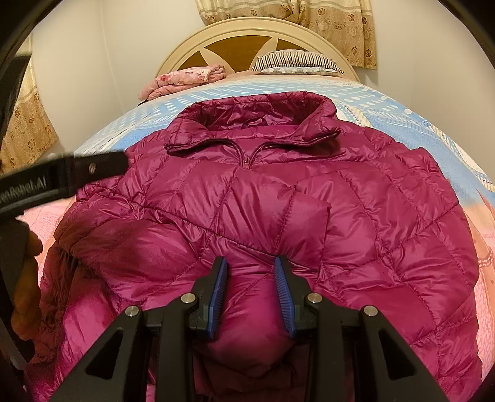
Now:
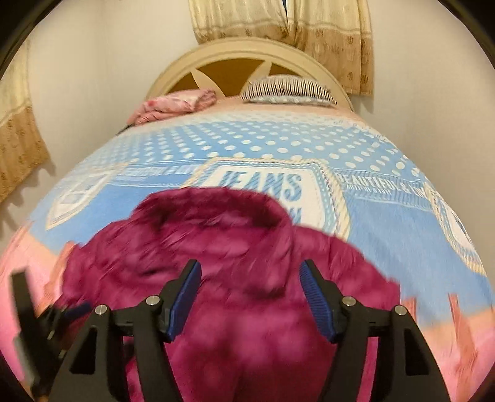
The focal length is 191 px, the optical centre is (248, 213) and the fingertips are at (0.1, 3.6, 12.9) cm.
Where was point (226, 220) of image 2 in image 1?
[269, 120]
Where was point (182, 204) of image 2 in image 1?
[225, 110]
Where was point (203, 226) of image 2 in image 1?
[247, 126]
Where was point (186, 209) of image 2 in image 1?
[229, 115]
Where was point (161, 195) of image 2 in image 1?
[205, 104]
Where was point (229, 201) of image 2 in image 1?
[270, 103]
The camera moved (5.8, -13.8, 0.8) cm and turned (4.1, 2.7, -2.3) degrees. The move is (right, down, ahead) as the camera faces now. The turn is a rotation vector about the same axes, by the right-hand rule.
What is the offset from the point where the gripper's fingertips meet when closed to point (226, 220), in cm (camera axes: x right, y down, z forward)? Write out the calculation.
Same point in image 1: (269, 120)
Lens distortion: too large to triangulate
Depth by eye ≈ 28.2 cm
Right of the camera = (x - centre x) × depth / focal length = (226 - 248) × 28.2 / 191 = -3.2 cm
Down from the camera = (y - centre y) × depth / focal length = (220 - 213) × 28.2 / 191 = 1.0 cm
From the fingertips = (right, down, depth) - fingertips = (-3.2, 1.0, 28.2) - (0.1, 3.6, 12.9) = (-3.3, -2.6, 15.3) cm
Between the fingers? no
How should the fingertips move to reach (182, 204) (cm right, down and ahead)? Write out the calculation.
Same point in image 1: (225, 110)
Lens distortion: too large to triangulate
Depth by eye ≈ 28.5 cm
Right of the camera ≈ -10.3 cm
Down from the camera ≈ -1.4 cm
From the fingertips = (right, down, depth) - fingertips = (-10.3, -1.4, 28.5) - (0.1, 3.6, 12.9) = (-10.4, -5.0, 15.6) cm
Between the fingers? no
